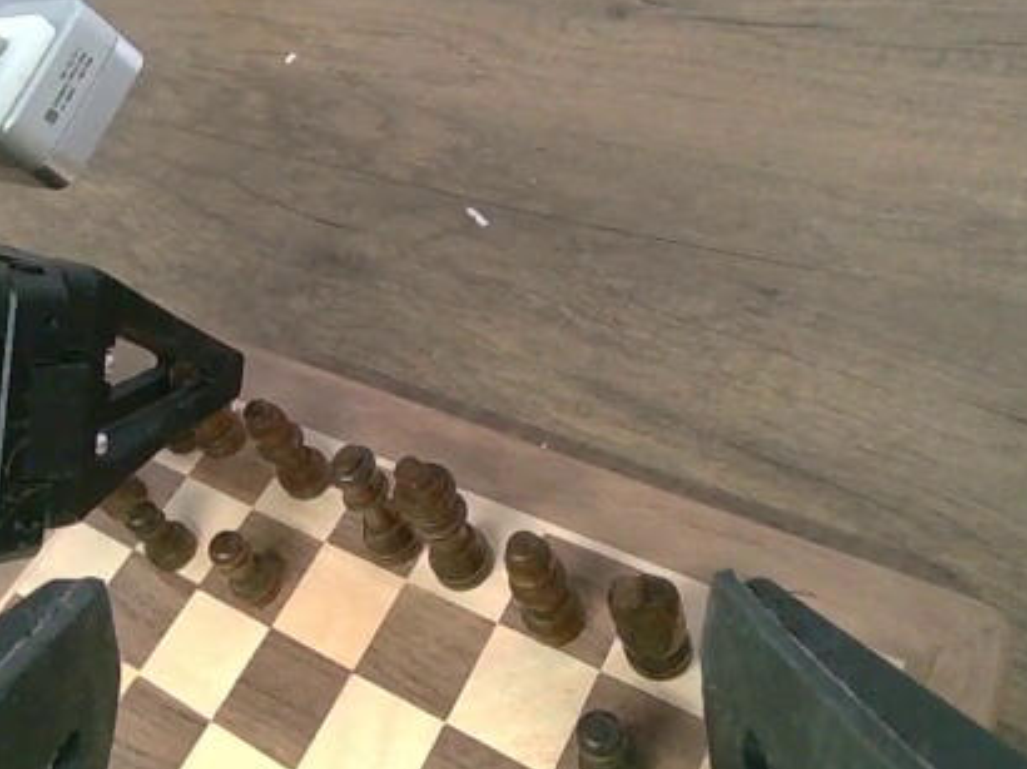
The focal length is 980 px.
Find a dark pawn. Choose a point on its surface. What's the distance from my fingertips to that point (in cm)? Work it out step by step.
Where the fingertips would meet: at (407, 640), depth ≈ 9.5 cm
Dark pawn: at (642, 602), depth ≈ 22.3 cm
Forward = object depth − fingertip depth = 22.3 − 9.5 = 12.8 cm
Right of the fingertips ≈ 5.6 cm
Down from the fingertips ≈ 3.8 cm
Straight-line distance = √(forward² + right² + down²) = √(12.8² + 5.6² + 3.8²) = 14.5 cm
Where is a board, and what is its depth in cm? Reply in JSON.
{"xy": [359, 732], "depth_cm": 26.0}
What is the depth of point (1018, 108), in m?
0.364
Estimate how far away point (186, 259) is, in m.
0.452
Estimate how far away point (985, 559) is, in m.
0.264
